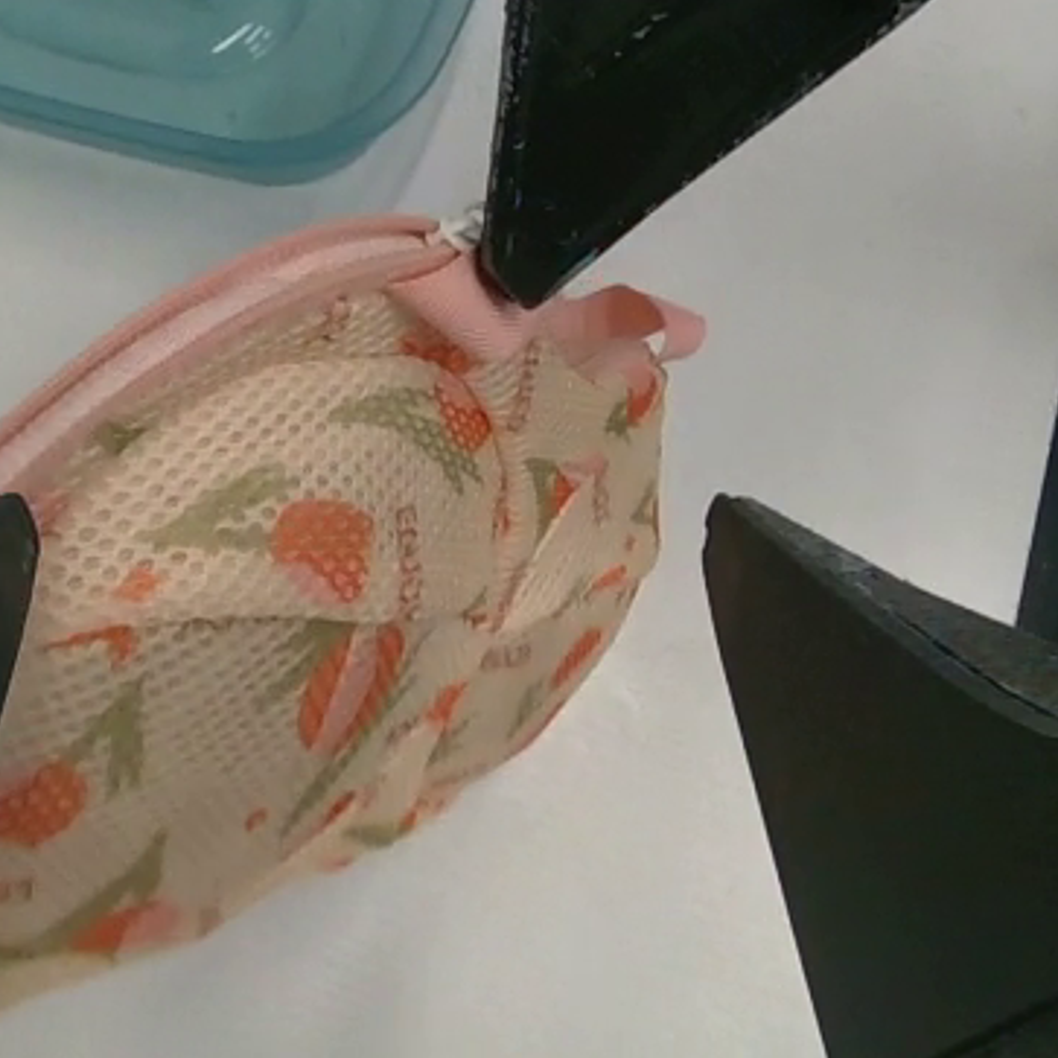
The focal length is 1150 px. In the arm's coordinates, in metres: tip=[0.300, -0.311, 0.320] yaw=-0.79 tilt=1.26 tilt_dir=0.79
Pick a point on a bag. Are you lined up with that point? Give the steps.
Bag: pixel (342, 494)
Going straight down, the gripper lands at: (368, 579)
Gap right in the image ~ -0.004 m
Gap up in the image ~ 0.013 m
Image right, in the arm's axes = (cos(yaw), sin(yaw)) = (cos(-0.79), sin(-0.79)) = (0.704, -0.710)
Image up, in the arm's axes = (-sin(yaw), cos(yaw)) = (0.710, 0.704)
Move = gap right * image right + gap up * image up = -0.004 * (0.704, -0.710) + 0.013 * (0.710, 0.704) = (0.006, 0.012) m
New position = tip + move = (0.300, -0.311) + (0.006, 0.012) = (0.306, -0.299) m
Length of the move = sqrt(0.006**2 + 0.012**2) = 0.013 m
Lined up (within 0.02 m)? 0.013 < 0.02, so yes
